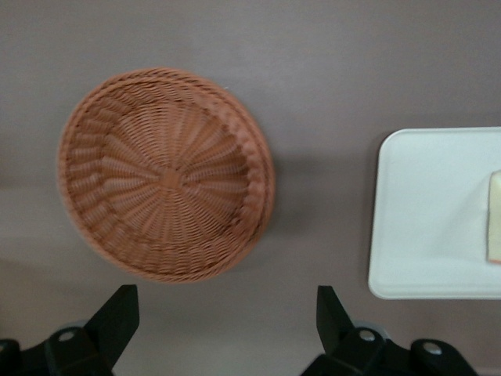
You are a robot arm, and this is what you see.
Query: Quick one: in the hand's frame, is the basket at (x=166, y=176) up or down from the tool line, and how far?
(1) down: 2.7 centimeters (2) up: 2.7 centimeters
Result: 2
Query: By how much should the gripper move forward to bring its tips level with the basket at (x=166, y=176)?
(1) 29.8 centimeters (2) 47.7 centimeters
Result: 1
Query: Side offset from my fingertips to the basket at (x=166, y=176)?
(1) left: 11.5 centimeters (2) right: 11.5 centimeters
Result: 1
